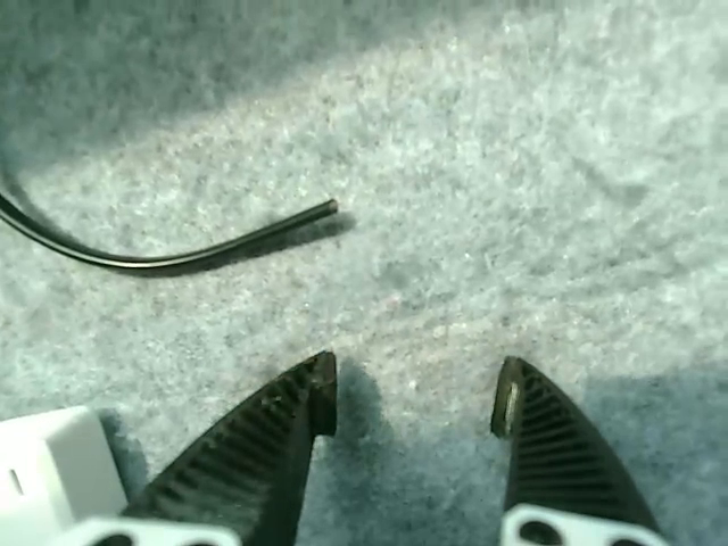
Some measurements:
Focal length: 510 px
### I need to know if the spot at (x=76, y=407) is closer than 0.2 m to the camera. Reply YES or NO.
YES.

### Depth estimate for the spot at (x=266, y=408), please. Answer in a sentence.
The spot at (x=266, y=408) has a depth from the camera of 102 mm.

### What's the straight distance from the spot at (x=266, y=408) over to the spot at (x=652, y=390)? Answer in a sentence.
Going straight from the spot at (x=266, y=408) to the spot at (x=652, y=390) covers 96 mm.

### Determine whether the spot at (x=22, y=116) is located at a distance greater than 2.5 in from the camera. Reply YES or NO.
YES.

